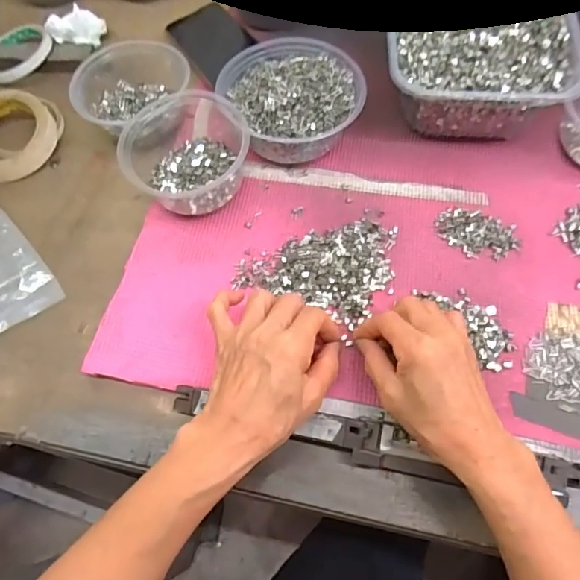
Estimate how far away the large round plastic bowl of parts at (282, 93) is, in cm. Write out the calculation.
Endpoints: (215, 90), (367, 90)
Actual span ≈ 15.1 cm
Span in pixels = 367 - 215 = 152 px
Focal length ≈ 480 px
Distance from the camera = focal length * actual span / span in pixels = 480 * 15.1 / 152 = 47.7 cm
